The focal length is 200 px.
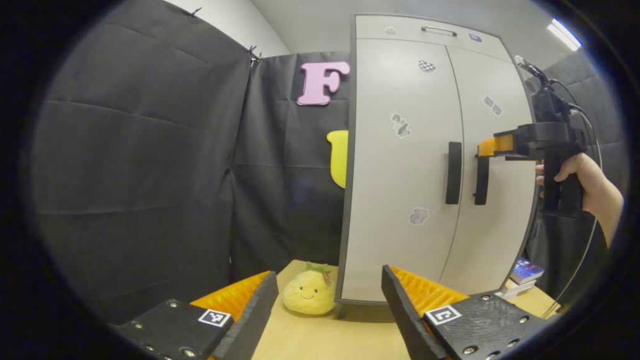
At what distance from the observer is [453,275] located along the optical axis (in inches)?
14.84

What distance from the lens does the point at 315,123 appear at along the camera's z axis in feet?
3.269

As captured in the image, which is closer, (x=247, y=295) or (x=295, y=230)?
(x=247, y=295)

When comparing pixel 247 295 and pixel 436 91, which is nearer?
pixel 247 295

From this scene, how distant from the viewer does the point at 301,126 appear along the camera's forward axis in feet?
3.304

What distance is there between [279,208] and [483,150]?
36.63 inches

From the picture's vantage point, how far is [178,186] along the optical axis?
26.89 inches

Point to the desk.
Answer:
[328, 351]

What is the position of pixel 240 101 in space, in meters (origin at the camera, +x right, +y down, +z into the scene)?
(-0.473, -0.519, 1.023)

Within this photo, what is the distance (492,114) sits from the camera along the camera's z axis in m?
0.337

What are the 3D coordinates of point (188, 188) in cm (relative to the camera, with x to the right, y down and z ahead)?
(-56.8, 4.5, 73.3)

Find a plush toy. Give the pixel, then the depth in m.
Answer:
(310, 292), 0.523 m

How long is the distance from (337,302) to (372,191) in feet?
1.214

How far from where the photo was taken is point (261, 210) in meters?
1.038

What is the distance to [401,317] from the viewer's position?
0.082m

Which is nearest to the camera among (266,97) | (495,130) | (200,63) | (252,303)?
(252,303)

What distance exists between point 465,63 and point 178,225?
1.186m

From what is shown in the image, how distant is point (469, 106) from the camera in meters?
0.356

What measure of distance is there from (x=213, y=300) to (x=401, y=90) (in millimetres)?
516
